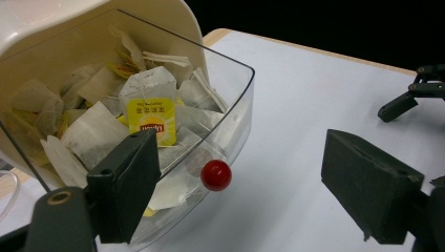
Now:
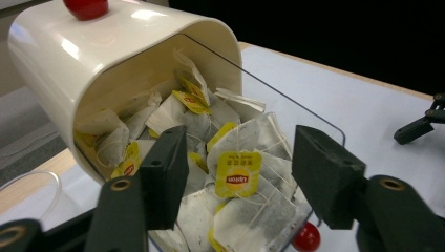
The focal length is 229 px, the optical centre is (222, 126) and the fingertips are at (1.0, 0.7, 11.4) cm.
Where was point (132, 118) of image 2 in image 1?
[69, 91]
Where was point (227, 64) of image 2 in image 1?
[177, 39]
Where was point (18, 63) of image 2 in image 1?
out of view
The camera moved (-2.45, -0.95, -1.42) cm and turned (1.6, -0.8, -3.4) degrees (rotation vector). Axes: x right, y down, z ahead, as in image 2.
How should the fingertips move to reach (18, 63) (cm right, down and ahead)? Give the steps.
Same point in image 1: out of view, so can't triangulate
Depth ≈ 16.9 cm
Right of the camera ≈ -15.3 cm
Down from the camera ≈ -4.7 cm
From the fingertips = (right, down, depth) - fingertips = (-15.3, -4.7, 16.9) - (1.0, 0.7, 11.4) = (-16.3, -5.4, 5.5) cm
Is that point where the fingertips would close? no
